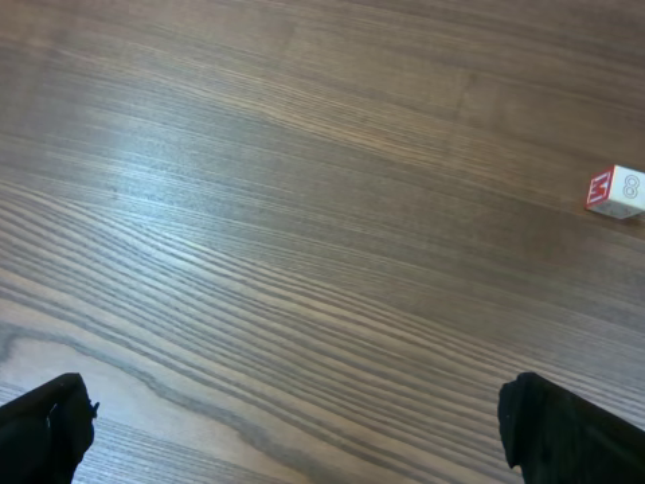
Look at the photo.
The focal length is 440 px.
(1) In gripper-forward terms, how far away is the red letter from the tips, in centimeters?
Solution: 24.6 centimeters
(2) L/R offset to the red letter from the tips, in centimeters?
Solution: right 24.5 centimeters
